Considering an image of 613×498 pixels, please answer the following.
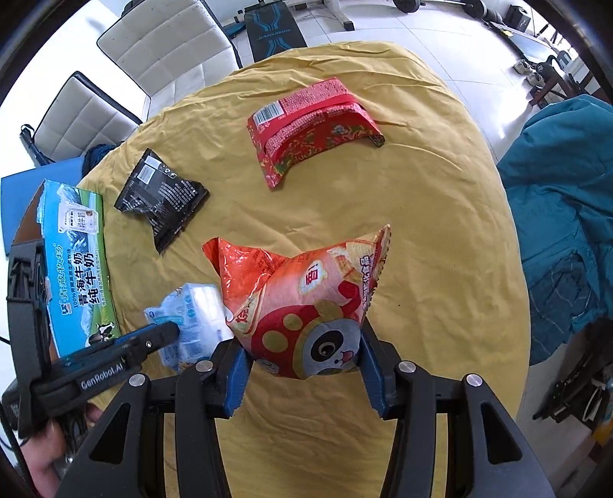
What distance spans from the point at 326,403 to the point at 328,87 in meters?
0.27

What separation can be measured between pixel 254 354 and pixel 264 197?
0.14m

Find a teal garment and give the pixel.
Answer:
(563, 215)

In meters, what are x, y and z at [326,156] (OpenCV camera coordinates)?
(0.019, -0.085, 0.181)

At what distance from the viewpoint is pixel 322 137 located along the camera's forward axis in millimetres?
170

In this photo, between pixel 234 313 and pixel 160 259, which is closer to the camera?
pixel 234 313

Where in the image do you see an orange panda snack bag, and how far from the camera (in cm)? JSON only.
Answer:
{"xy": [303, 295], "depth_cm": 7.8}

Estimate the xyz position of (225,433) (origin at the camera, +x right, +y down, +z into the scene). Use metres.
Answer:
(-0.085, 0.186, 0.192)

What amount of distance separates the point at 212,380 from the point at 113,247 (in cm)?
27.0

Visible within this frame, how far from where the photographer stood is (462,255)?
0.15 metres

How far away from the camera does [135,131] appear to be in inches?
9.15

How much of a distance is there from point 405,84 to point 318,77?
86 mm

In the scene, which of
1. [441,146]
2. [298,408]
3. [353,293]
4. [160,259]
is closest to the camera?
[353,293]

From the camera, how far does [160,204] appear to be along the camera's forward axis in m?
0.19

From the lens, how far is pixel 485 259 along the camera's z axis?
0.474ft

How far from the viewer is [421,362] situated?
154 mm

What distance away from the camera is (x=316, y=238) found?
0.591ft

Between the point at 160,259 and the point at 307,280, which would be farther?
the point at 160,259

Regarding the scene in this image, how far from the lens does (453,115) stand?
6.18 inches
